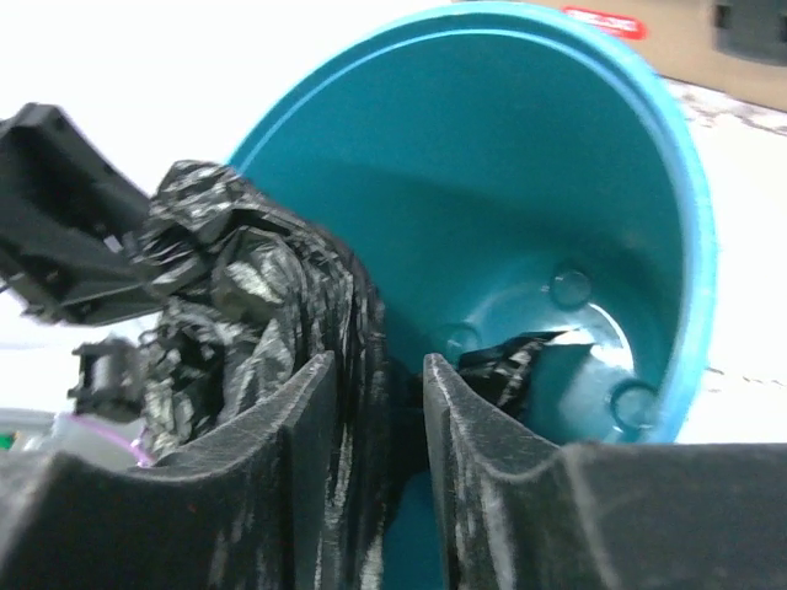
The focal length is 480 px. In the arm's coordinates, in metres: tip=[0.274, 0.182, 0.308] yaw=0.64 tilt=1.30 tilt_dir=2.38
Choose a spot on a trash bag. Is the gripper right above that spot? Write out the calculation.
Trash bag: pixel (296, 289)
Where the gripper would land: (579, 438)
Gap right in the picture: about -0.043 m
Gap up in the picture: about 0.037 m
Picture right, in the arm's axes = (cos(yaw), sin(yaw)) = (cos(0.64), sin(0.64)) = (0.802, 0.597)
Picture up, in the arm's axes = (-sin(yaw), cos(yaw)) = (-0.597, 0.802)
Move = gap right * picture right + gap up * picture up = -0.043 * (0.802, 0.597) + 0.037 * (-0.597, 0.802) = (-0.057, 0.004) m
Goal = tip + move = (0.274, 0.182) + (-0.057, 0.004) = (0.217, 0.186) m
Distance to move = sqrt((-0.057)^2 + 0.004^2) = 0.057 m
Lined up (within 0.02 m)? 0.057 >= 0.02, so no
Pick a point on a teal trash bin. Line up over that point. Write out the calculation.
Teal trash bin: pixel (501, 160)
Where the gripper would land: (579, 438)
Gap right in the picture: about 0.011 m, ignoring height (the point only appears left of the landing spot because of the viewpoint)
Gap up in the picture: about 0.149 m
Picture right, in the arm's axes = (cos(yaw), sin(yaw)) = (cos(0.64), sin(0.64)) = (0.802, 0.597)
Picture up, in the arm's axes = (-sin(yaw), cos(yaw)) = (-0.597, 0.802)
Move = gap right * picture right + gap up * picture up = 0.011 * (0.802, 0.597) + 0.149 * (-0.597, 0.802) = (-0.080, 0.126) m
Goal = tip + move = (0.274, 0.182) + (-0.080, 0.126) = (0.194, 0.308) m
Distance to move = sqrt((-0.080)^2 + 0.126^2) = 0.149 m
Lined up already (within 0.02 m)? 0.149 >= 0.02, so no
